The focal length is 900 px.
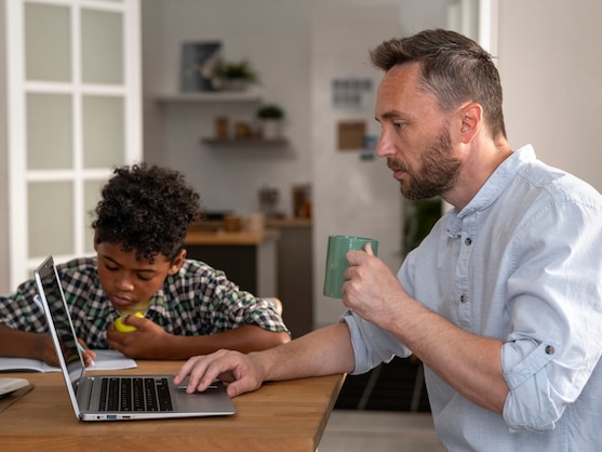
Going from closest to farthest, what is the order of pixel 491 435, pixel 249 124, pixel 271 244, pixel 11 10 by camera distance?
1. pixel 491 435
2. pixel 11 10
3. pixel 271 244
4. pixel 249 124

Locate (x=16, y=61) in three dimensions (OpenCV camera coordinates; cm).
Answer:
(-124, -72, 394)

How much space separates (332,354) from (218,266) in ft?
13.0

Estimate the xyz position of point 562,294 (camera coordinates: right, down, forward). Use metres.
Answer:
(0.41, 0.11, 1.41)

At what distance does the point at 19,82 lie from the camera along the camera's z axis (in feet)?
13.0

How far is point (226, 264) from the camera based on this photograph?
5720 mm

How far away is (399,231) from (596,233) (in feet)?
17.7

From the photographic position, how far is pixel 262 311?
6.86ft

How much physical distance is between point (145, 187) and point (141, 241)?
209mm

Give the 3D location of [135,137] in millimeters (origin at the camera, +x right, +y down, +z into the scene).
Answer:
(-785, -418, 4268)

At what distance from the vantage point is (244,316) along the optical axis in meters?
2.11

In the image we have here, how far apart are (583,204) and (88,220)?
10.1 feet

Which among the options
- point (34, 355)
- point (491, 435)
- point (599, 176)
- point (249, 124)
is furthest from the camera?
point (249, 124)

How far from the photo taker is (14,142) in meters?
3.95

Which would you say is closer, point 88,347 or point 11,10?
point 88,347

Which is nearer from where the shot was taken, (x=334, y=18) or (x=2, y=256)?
(x=2, y=256)

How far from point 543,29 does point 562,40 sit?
83 mm

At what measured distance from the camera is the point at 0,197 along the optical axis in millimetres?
3898

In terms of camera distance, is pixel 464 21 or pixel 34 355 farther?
pixel 464 21

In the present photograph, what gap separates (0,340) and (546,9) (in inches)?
82.7

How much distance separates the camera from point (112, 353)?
207 centimetres

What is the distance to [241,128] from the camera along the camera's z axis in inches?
294

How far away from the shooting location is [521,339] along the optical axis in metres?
1.41
